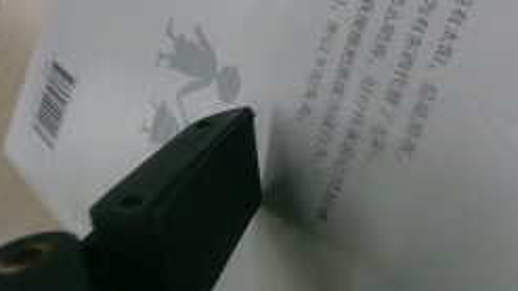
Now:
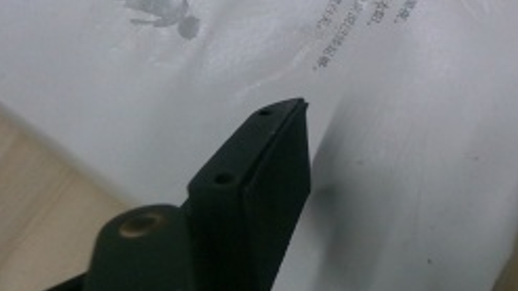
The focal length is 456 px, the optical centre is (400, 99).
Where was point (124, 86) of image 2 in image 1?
hidden
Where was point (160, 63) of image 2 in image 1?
hidden
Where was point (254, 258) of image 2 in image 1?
on the gripper
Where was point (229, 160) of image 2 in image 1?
on the gripper
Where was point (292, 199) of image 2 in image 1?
on the gripper
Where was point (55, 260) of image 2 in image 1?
out of view
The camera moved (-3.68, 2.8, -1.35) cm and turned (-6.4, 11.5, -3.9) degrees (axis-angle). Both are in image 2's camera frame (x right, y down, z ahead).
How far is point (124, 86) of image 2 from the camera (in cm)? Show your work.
Match in image 1: hidden, so can't triangulate
Depth by eye ≈ 14.6 cm
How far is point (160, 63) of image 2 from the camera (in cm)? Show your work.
Match in image 1: hidden, so can't triangulate
Depth by eye ≈ 14.3 cm
